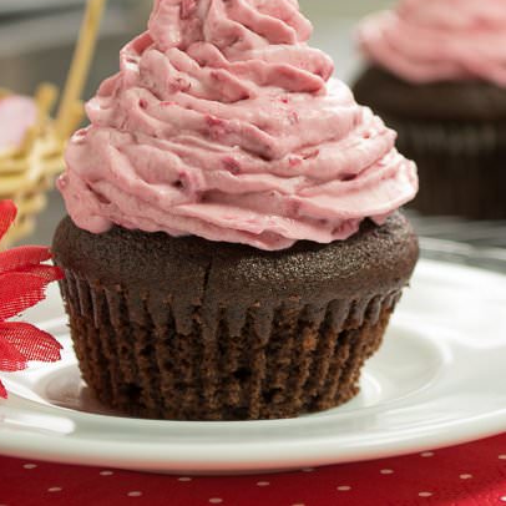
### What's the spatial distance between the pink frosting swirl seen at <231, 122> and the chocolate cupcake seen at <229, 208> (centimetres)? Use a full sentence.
The vector from the pink frosting swirl seen at <231, 122> to the chocolate cupcake seen at <229, 208> has a length of 1.7 centimetres.

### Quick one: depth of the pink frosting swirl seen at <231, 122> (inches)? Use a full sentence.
Along the camera's viewing axis, the pink frosting swirl seen at <231, 122> is 15.5 inches out.

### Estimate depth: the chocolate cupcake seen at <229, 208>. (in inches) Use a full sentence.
The chocolate cupcake seen at <229, 208> has a depth from the camera of 15.4 inches.

